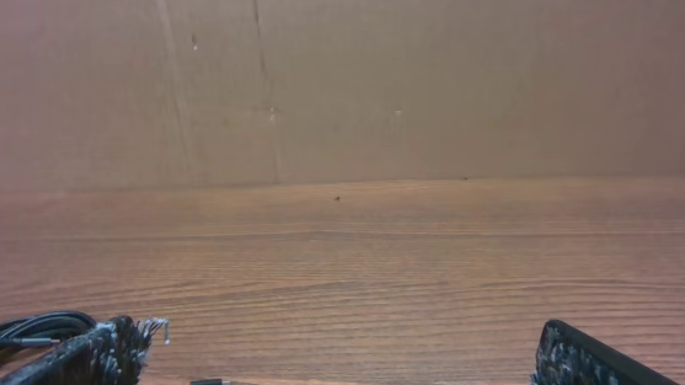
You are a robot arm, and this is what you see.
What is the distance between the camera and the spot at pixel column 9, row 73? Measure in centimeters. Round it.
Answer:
62 centimeters
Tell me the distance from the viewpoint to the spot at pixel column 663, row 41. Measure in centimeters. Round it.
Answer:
51 centimeters
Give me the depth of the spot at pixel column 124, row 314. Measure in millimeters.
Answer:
391 millimeters
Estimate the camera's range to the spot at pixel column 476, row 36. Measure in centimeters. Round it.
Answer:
53 centimeters
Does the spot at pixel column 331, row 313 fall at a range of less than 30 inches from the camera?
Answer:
Yes
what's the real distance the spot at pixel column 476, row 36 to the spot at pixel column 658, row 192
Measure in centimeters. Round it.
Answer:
32 centimeters
